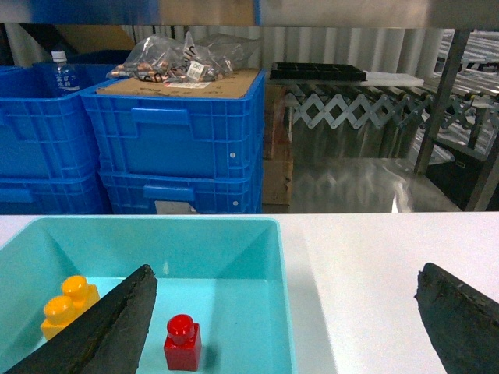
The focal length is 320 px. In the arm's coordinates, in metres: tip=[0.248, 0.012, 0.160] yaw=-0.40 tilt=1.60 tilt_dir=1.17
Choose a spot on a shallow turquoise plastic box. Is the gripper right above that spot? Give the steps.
Shallow turquoise plastic box: pixel (282, 296)
Spot straight below the gripper: below the picture
Offset right in the picture ~ 0.020 m
Offset up in the picture ~ 0.139 m
Picture right, in the arm's axes = (cos(yaw), sin(yaw)) = (cos(-0.40), sin(-0.40)) = (0.921, -0.389)
Picture up, in the arm's axes = (-sin(yaw), cos(yaw)) = (0.389, 0.921)
Move = offset right * picture right + offset up * picture up = 0.020 * (0.921, -0.389) + 0.139 * (0.389, 0.921) = (0.072, 0.120) m
Goal = tip + move = (0.248, 0.012) + (0.072, 0.120) = (0.320, 0.132) m
Length of the move = sqrt(0.072**2 + 0.120**2) = 0.140 m
Lined up (within 0.02 m)? 0.140 >= 0.02, so no
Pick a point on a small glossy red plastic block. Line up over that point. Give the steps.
Small glossy red plastic block: pixel (182, 344)
Spot straight below the gripper: below the picture
Offset right in the picture ~ -0.076 m
Offset up in the picture ~ 0.122 m
Picture right, in the arm's axes = (cos(yaw), sin(yaw)) = (cos(-0.40), sin(-0.40)) = (0.921, -0.389)
Picture up, in the arm's axes = (-sin(yaw), cos(yaw)) = (0.389, 0.921)
Move = offset right * picture right + offset up * picture up = -0.076 * (0.921, -0.389) + 0.122 * (0.389, 0.921) = (-0.023, 0.142) m
Goal = tip + move = (0.248, 0.012) + (-0.023, 0.142) = (0.225, 0.154) m
Length of the move = sqrt((-0.023)**2 + 0.142**2) = 0.144 m
Lined up already (within 0.02 m)? 0.144 >= 0.02, so no
